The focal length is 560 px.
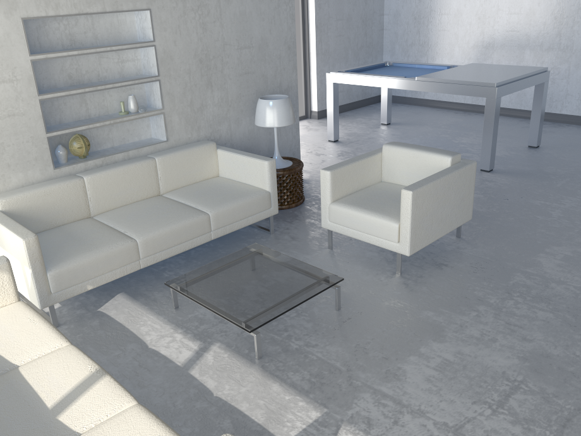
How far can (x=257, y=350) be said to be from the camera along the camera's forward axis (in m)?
2.86

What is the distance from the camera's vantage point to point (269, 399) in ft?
8.54

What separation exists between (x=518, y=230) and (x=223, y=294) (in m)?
2.37

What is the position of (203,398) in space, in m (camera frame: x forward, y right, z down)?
(2.62, -0.41, 0.85)

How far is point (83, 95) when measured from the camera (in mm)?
4084

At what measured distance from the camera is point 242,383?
2716mm

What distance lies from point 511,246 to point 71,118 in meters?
3.30

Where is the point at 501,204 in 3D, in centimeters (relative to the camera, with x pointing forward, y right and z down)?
(473, 177, -11)

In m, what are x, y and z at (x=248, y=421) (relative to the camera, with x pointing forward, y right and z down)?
(2.47, -0.19, 0.90)

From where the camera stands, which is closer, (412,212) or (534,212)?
(412,212)

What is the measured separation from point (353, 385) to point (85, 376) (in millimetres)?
1221

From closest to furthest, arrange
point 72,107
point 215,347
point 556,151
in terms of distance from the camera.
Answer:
point 215,347 → point 72,107 → point 556,151

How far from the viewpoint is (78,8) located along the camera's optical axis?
3705mm

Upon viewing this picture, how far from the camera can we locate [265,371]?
2.79 m

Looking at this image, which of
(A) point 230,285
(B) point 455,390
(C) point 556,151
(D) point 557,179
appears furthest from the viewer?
(C) point 556,151

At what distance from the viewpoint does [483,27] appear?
7.56 metres

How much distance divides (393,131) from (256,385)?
514cm

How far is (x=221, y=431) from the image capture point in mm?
2422

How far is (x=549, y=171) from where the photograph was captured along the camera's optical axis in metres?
5.46

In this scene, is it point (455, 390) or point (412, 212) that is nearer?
point (455, 390)

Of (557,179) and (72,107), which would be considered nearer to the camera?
(72,107)

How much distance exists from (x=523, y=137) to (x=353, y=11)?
307 cm

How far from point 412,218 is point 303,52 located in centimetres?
493
